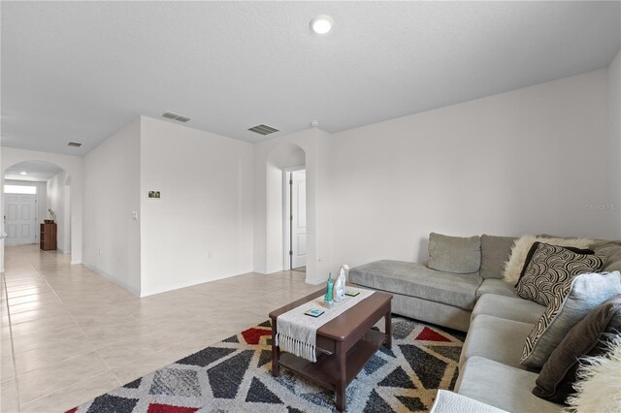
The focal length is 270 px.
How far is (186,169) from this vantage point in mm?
4379

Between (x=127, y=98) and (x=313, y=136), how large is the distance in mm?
2582

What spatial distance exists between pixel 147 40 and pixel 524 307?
355cm

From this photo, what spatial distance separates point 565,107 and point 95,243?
767 cm

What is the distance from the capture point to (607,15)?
1932 mm

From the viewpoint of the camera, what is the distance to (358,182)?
174 inches

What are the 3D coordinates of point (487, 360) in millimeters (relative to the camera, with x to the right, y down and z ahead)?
(869, 754, 1323)

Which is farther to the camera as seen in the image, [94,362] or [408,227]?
[408,227]

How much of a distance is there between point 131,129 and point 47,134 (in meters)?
1.96

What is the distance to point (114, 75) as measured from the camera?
268cm

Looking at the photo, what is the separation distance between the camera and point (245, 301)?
361 centimetres

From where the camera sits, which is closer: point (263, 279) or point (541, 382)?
point (541, 382)

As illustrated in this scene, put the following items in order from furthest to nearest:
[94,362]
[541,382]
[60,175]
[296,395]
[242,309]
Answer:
[60,175], [242,309], [94,362], [296,395], [541,382]

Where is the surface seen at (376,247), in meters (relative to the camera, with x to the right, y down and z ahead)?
(1.04, 0.64, 4.21)

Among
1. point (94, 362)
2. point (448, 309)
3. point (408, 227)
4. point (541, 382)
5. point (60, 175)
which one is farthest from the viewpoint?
point (60, 175)

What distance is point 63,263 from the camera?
21.2 ft

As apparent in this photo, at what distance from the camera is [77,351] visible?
231cm

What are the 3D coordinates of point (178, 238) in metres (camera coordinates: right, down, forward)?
(-2.09, 0.50, 4.27)

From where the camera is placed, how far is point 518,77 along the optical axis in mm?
2807

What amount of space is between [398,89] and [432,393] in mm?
2886

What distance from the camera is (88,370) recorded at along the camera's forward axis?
2035 mm

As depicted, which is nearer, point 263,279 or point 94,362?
point 94,362

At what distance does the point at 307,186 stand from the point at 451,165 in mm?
2189
